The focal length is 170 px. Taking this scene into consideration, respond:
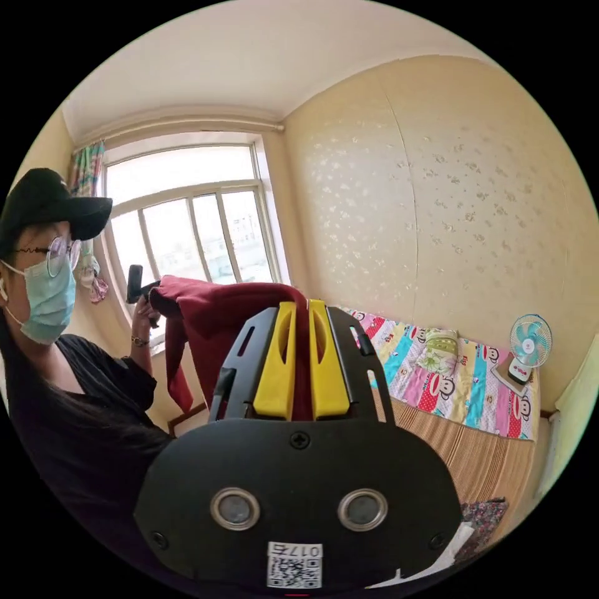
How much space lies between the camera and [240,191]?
1613mm

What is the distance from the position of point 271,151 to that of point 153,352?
238.0cm

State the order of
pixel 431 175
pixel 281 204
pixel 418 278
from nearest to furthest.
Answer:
pixel 431 175
pixel 418 278
pixel 281 204

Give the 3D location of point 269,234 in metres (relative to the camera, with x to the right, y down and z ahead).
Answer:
(-0.347, -0.834, 1.916)

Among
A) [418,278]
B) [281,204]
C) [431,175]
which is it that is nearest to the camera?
[431,175]

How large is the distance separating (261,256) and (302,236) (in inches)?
21.27

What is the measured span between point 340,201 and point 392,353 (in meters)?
1.405

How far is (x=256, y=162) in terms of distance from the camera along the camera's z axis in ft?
5.180

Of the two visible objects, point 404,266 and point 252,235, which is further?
point 252,235

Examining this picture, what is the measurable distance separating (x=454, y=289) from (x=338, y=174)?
4.618ft

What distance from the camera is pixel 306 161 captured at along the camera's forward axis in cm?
150.2

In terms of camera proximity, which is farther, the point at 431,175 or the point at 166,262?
the point at 166,262

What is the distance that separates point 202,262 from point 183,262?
7.54 inches

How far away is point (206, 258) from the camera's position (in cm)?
155.8

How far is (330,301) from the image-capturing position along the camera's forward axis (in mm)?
2051

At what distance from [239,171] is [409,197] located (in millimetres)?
1689

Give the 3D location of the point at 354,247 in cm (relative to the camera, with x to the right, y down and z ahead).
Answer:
(53.2, -56.0, 156.5)

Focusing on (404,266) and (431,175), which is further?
(404,266)

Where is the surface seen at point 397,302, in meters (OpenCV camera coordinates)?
(0.892, -0.029, 1.443)

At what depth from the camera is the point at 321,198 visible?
1.594m

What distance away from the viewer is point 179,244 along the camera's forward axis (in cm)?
136.3

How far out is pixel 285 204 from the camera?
178.5 centimetres

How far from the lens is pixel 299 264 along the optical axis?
2.059 m
